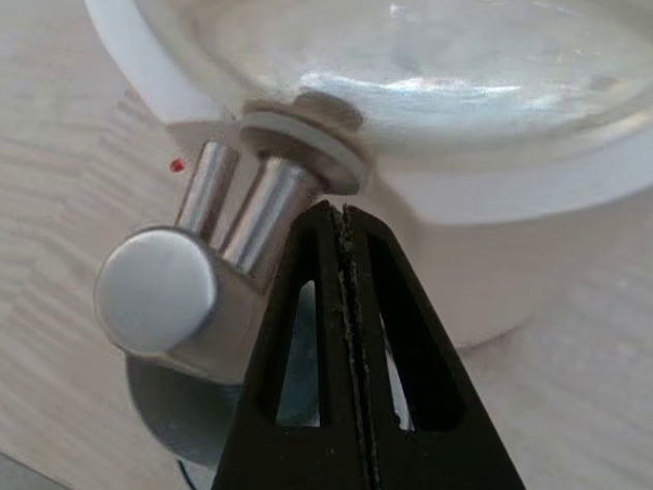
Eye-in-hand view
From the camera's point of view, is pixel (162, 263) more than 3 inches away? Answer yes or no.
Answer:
Yes.
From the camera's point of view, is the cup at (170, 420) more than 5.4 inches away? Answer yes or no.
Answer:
Yes.
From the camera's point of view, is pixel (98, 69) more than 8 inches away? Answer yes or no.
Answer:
Yes.
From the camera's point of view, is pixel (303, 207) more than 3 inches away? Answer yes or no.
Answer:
Yes.
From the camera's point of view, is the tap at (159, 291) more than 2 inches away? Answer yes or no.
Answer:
Yes.
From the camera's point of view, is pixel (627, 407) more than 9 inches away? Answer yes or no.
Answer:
Yes.
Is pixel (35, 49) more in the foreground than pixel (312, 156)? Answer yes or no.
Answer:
No.
